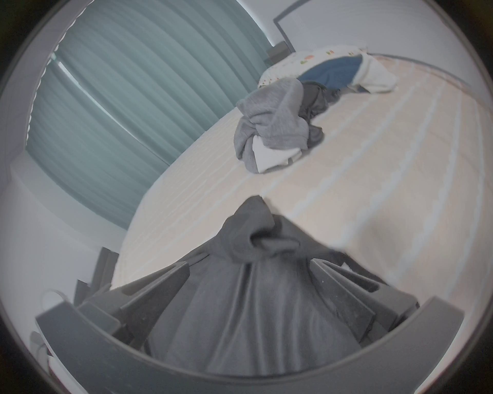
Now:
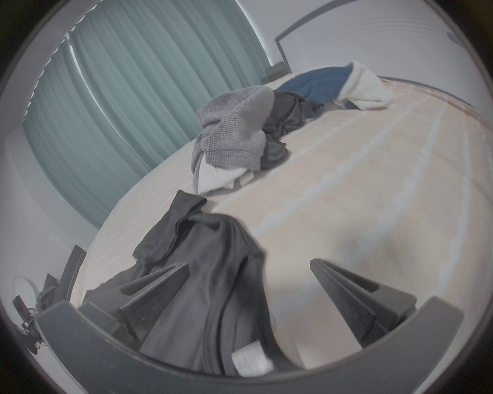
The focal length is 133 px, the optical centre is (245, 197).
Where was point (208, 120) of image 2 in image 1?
[258, 111]
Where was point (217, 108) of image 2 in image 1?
[259, 100]
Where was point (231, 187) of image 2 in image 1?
[287, 163]
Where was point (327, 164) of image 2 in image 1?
[353, 141]
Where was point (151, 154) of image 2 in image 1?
[168, 149]
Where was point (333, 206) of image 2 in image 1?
[362, 168]
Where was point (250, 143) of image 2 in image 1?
[300, 129]
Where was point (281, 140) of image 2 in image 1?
[313, 123]
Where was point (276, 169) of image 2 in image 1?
[317, 147]
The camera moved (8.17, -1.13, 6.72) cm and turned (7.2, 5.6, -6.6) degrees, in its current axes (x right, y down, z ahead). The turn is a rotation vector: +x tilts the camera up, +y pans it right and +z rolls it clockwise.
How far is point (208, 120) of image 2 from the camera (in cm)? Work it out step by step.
Match in image 1: (258, 111)
Lens distortion: too large to triangulate
Depth by eye ~ 20.3 cm
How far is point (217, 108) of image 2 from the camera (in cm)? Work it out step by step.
Match in image 1: (259, 100)
Lens distortion: too large to triangulate
Depth by eye ~ 22.1 cm
